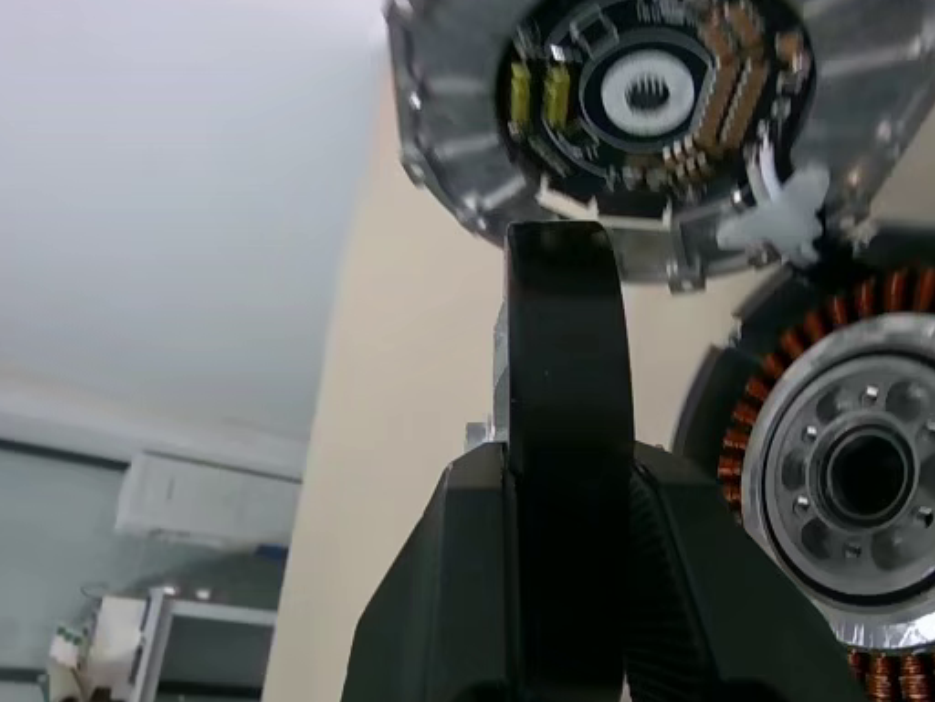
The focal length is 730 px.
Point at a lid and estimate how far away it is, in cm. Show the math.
Pixel: (691, 99)
Opposite edges: (399, 117), (924, 117)
Size in the image = 924 − 399 = 525 px
Physical size ≈ 8.7 cm
Depth = focal length × physical size / size in the image = 730 × 8.7 / 525 = 12.1 cm
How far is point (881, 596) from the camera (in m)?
0.120
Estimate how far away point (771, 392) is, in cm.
15.2
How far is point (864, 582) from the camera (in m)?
0.123
